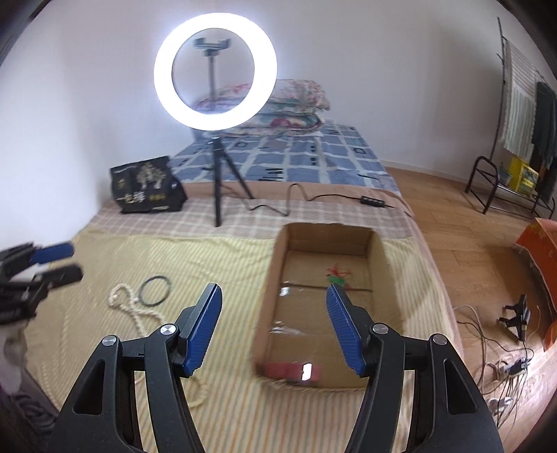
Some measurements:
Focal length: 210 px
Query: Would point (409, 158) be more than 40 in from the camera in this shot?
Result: yes
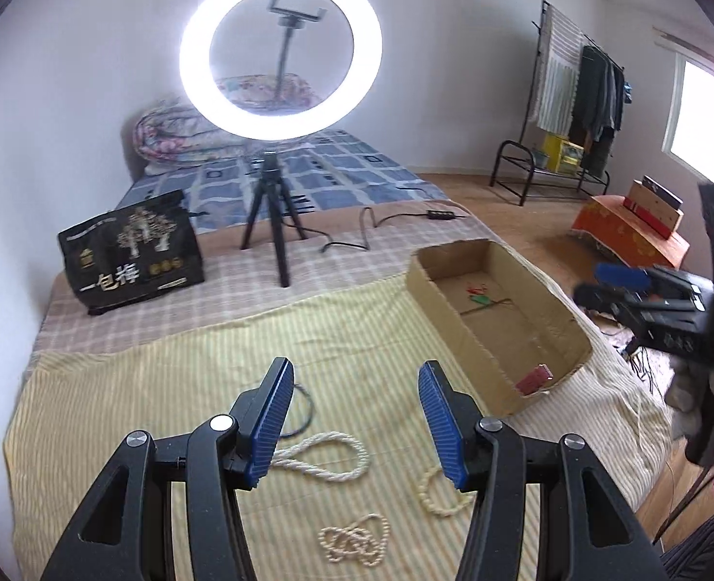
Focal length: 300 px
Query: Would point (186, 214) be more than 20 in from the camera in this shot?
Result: no
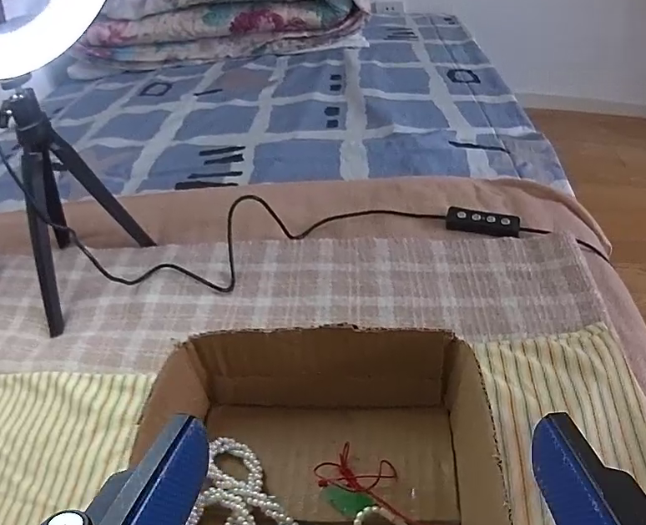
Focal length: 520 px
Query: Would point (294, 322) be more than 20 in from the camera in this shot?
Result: no
